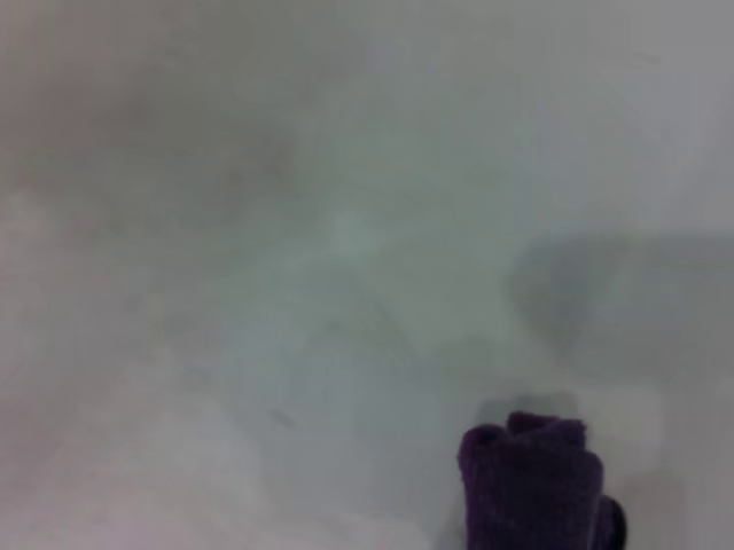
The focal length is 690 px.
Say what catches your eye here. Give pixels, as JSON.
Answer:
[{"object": "rag", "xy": [535, 481]}]

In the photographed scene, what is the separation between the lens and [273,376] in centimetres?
23.8

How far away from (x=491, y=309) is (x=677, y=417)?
0.243 feet

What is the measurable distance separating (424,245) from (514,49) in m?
0.089

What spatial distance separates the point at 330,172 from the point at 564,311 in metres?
0.099

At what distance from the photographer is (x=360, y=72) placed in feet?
0.879

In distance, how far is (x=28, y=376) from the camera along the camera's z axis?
23.2 cm

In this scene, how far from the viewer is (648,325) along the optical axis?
252 mm

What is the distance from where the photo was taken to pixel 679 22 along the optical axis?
28.6 cm

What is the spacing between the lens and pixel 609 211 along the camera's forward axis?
26.2 cm

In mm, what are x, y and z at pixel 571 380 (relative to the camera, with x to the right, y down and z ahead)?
(69, 37, 245)

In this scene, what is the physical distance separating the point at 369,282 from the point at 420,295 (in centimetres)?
1.9

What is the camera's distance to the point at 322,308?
0.245 meters

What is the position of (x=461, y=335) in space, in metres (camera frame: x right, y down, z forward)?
(0.031, 0.021, 0.246)

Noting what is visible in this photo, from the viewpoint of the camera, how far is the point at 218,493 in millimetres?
227
